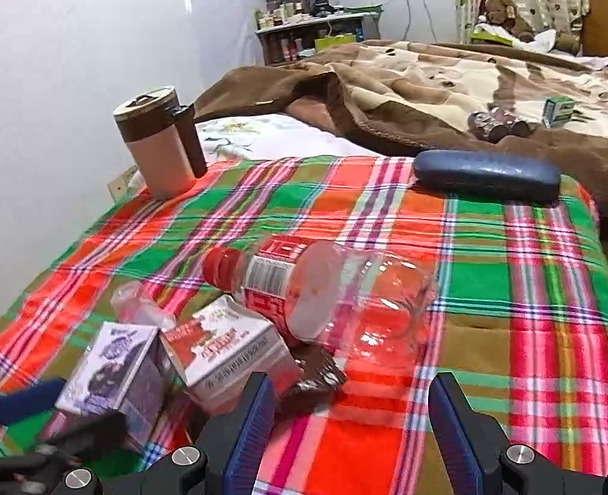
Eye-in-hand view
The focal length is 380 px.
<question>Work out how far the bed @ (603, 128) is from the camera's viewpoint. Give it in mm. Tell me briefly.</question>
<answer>The depth is 607 millimetres.</answer>
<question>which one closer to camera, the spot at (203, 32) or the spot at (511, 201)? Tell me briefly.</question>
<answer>I'd say the spot at (511, 201).</answer>
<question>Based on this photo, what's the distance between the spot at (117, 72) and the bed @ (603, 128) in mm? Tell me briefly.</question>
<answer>roughly 1658 millimetres</answer>
